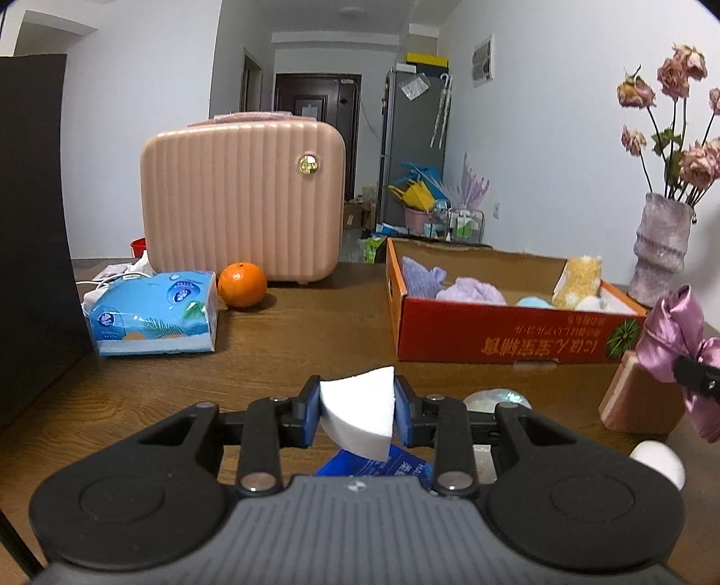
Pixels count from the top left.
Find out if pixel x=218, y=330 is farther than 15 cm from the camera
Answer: Yes
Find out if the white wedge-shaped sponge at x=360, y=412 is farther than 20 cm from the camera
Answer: No
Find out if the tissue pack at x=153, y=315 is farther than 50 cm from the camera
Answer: No
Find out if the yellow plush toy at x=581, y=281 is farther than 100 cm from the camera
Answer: No
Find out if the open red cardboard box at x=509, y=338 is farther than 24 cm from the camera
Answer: Yes
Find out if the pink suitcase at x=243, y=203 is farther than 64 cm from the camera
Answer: No
